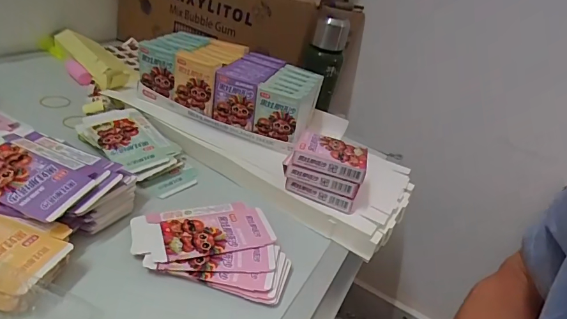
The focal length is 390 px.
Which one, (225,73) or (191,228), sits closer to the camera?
(191,228)

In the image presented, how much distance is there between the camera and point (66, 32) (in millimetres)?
790

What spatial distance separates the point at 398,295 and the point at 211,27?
95.2 cm

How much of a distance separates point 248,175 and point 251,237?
129 mm

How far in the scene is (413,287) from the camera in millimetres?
1208

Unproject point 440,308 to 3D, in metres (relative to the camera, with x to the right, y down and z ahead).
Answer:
(0.490, 0.464, 1.223)

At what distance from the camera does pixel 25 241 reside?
0.36 meters

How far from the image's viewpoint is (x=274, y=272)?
408mm

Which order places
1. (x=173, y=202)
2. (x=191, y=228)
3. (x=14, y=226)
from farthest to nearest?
(x=173, y=202) → (x=191, y=228) → (x=14, y=226)

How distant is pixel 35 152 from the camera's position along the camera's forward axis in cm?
42.3

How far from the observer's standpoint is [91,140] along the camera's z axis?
54.1cm

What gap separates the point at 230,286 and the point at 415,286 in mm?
974

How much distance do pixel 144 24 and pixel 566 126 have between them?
1157mm

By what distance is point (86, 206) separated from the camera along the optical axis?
40.1 centimetres

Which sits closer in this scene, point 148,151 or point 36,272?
point 36,272

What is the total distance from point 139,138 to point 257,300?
0.991ft

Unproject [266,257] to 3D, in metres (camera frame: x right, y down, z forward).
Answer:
(-0.018, 0.105, 0.419)

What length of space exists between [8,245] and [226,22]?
64.1cm

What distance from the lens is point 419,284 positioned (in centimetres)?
120.4

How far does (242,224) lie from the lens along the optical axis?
0.46 m

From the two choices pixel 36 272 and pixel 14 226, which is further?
pixel 14 226

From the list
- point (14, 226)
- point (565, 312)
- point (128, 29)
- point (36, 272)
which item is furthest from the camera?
point (128, 29)

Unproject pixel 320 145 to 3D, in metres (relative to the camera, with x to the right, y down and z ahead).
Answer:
(0.048, -0.018, 0.510)
